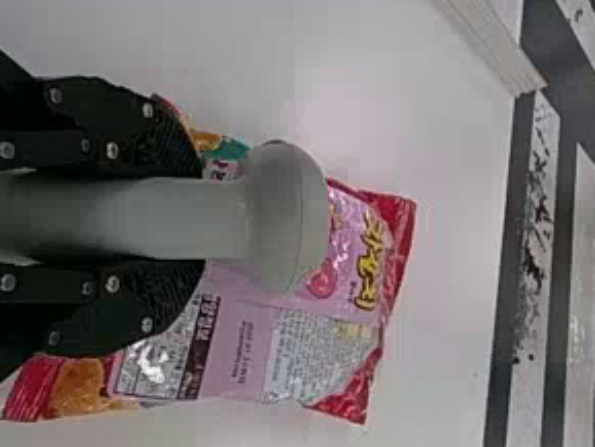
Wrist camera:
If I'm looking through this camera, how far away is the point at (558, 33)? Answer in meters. About 2.908 m
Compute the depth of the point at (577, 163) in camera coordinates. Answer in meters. About 2.948 m
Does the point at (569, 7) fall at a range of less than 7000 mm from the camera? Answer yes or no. Yes
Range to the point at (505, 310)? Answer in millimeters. About 2107 mm
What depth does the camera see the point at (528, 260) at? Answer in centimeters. About 230.6 cm
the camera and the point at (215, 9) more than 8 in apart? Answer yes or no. Yes
